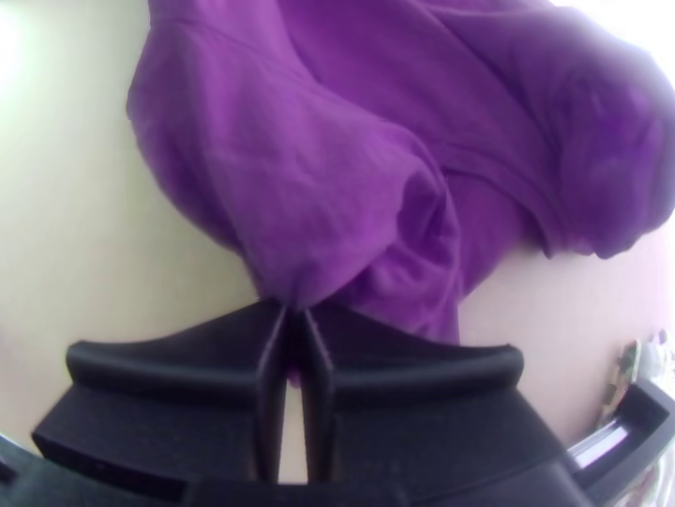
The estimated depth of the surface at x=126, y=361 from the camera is 0.04 metres.
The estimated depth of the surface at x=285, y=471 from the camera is 0.15 metres.
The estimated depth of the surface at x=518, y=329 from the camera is 0.18 metres.
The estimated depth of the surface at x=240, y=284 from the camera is 0.15 metres.
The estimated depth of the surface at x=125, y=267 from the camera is 0.14 metres.
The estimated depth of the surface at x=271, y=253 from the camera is 0.10 metres.
